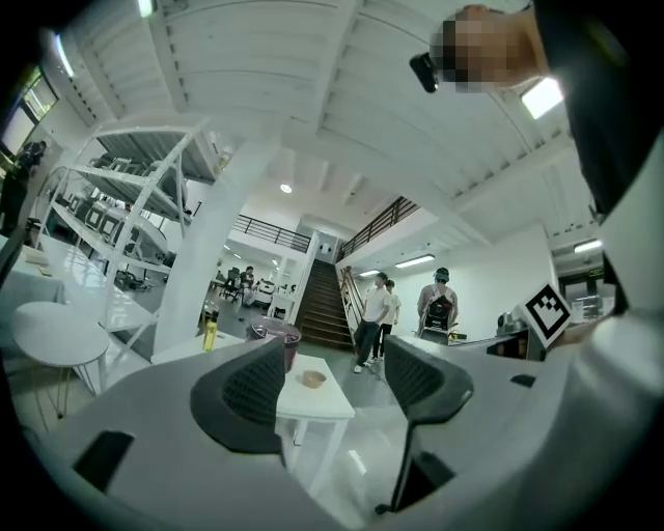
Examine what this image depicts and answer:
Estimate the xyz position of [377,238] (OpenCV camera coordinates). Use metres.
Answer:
(1.042, -0.635, 3.841)

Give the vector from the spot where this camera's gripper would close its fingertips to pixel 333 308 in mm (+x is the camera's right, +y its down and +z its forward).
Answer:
(-68, 1156, 3936)

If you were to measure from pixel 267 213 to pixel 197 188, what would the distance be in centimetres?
342.3

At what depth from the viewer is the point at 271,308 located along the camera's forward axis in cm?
288.7

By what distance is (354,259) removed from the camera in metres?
5.007

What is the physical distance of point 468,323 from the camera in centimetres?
212.0

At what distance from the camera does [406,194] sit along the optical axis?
174.0cm

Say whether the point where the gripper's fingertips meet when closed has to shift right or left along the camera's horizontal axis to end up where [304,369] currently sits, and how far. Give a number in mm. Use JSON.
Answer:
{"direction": "left", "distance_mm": 184}

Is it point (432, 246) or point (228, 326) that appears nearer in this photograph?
point (228, 326)

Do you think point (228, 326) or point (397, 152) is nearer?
point (397, 152)

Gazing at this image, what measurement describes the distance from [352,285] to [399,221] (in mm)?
2172

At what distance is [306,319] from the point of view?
10.964 feet

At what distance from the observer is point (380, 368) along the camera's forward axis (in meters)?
2.295

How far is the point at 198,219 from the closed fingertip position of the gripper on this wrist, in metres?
1.318

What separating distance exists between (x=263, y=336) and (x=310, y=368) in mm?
440

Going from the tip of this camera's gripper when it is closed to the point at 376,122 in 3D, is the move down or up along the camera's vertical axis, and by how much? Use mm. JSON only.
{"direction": "up", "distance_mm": 1448}

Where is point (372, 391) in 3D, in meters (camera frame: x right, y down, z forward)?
(0.434, 1.507, 1.499)

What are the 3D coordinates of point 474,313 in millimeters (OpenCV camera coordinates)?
(2360, 864, 2071)

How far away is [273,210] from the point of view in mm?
6964

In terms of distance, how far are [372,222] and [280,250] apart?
4056 mm

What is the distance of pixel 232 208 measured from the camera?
1.095 m

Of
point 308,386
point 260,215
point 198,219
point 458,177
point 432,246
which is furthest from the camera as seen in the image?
point 260,215

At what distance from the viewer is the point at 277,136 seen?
4.171 feet

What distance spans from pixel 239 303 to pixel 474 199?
620.3 centimetres

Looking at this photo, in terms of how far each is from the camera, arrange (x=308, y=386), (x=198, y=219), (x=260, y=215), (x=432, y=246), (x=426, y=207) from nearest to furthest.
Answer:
(x=308, y=386) → (x=198, y=219) → (x=426, y=207) → (x=432, y=246) → (x=260, y=215)

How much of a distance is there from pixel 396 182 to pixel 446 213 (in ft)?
2.777

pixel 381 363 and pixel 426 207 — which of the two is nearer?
pixel 426 207
